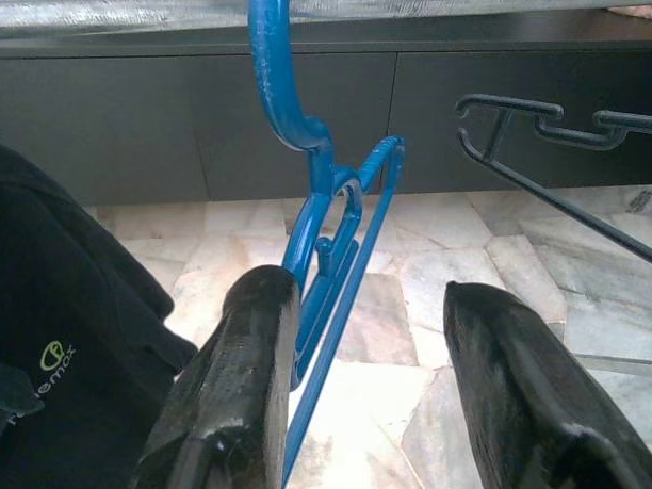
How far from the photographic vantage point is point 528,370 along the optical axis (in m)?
0.07

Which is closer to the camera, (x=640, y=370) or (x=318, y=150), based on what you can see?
(x=318, y=150)

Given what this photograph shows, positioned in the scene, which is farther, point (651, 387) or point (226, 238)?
point (226, 238)

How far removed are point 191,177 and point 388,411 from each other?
2.036 ft

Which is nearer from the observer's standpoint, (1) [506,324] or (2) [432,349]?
(1) [506,324]

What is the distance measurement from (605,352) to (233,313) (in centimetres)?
110.0

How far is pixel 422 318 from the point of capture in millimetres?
999

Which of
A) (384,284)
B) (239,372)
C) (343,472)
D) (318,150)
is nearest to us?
(239,372)

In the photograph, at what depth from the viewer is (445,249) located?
115.0 centimetres

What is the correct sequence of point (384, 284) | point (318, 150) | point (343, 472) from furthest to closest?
point (384, 284) > point (343, 472) > point (318, 150)

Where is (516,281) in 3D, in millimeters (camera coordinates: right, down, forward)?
(480, 94, 1079)

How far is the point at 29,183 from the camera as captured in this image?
0.28 m

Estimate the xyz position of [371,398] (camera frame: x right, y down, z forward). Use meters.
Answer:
(0.091, 0.311, 0.864)

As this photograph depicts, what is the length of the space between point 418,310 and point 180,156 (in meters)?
0.62

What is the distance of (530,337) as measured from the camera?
7.1 centimetres

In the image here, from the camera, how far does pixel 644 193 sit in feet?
4.34

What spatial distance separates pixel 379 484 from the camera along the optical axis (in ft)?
2.48

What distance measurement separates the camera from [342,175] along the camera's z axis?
140 mm

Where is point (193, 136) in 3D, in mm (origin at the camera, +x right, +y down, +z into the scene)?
(-255, -207, 833)

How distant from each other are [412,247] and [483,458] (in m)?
1.10

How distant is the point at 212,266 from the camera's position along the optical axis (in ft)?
3.60

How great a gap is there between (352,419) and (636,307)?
75.1 centimetres

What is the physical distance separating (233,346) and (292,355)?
0.02 meters
